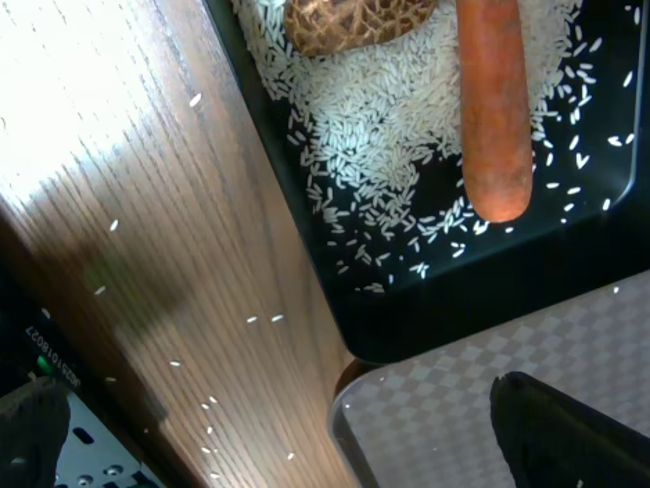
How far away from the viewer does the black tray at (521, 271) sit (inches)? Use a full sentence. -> From the viewpoint of this photo, the black tray is 9.6 inches away.
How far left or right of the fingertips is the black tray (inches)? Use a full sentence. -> In the left-right direction, the black tray is displaced from the claw by 5.2 inches to the right.
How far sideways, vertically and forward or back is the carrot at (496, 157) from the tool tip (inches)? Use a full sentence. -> In the end effector's own frame, reaching the carrot takes a move of 3.6 inches to the right, 0.8 inches up and 4.5 inches forward.
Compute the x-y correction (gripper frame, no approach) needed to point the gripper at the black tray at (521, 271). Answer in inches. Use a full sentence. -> The sideways and vertical offset from the gripper's axis to the black tray at (521, 271) is 5.2 inches to the right and 2.0 inches down.
